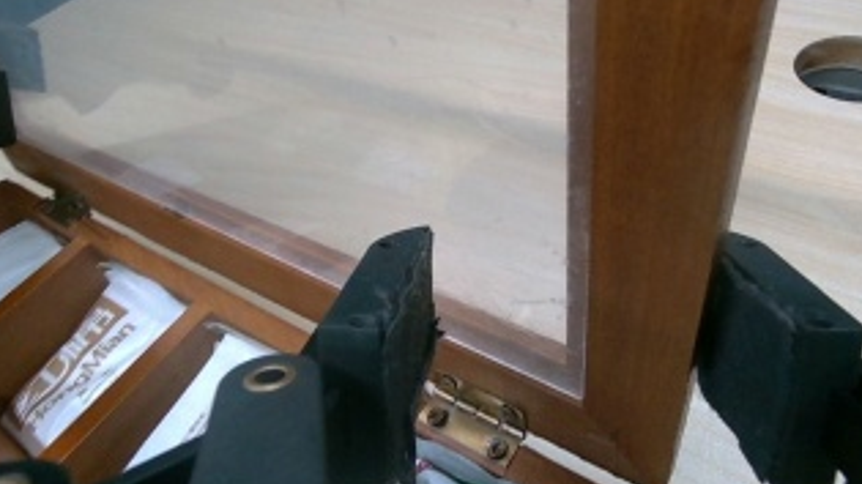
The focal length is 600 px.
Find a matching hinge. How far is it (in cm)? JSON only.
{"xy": [466, 417], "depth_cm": 13.3}
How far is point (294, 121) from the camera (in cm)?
10.3
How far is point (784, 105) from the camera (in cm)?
25.7
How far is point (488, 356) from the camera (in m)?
0.114
